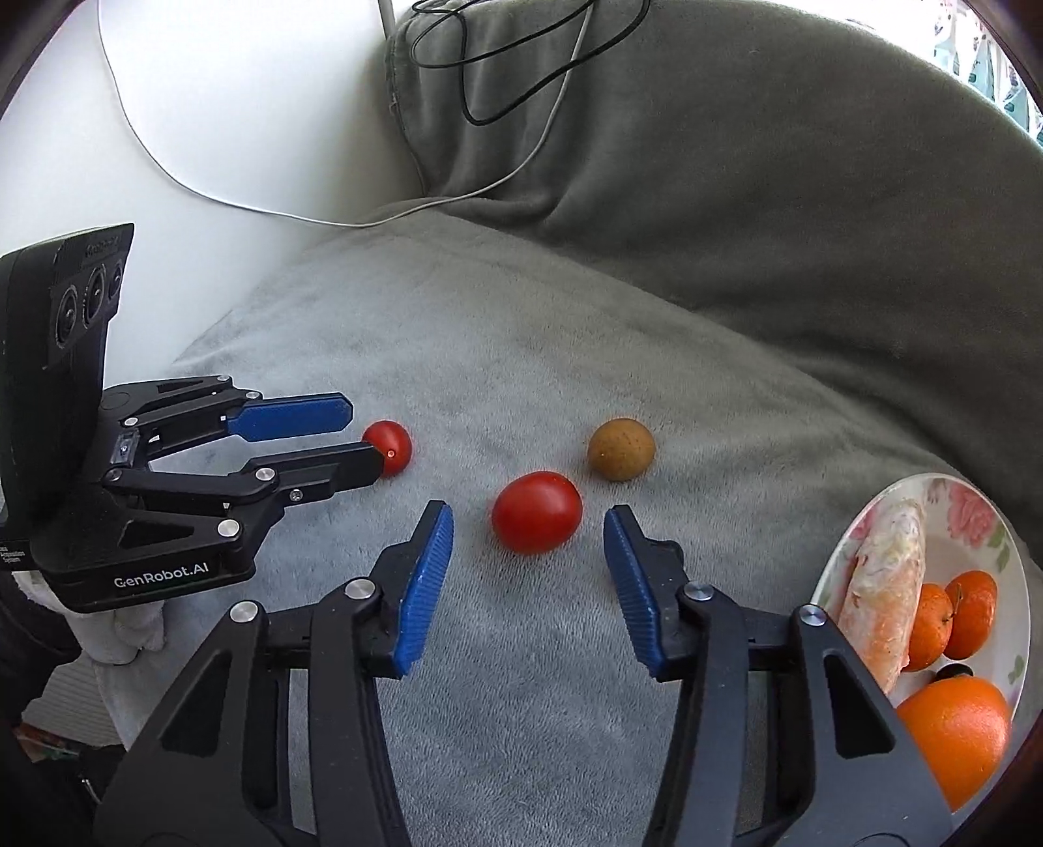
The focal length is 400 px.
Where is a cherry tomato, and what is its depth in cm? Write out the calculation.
Position in the image: (538, 513)
Endpoints: (496, 535), (577, 490)
Size in pixels = √((577 − 496)² + (535 − 490)²) = 93 px
Actual size ≈ 3.3 cm
Distance = focal length × actual size ÷ size in pixels = 400 × 3.3 ÷ 93 = 14.2 cm
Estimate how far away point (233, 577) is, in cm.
8.6
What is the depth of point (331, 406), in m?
0.17
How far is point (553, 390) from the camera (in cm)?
19.5
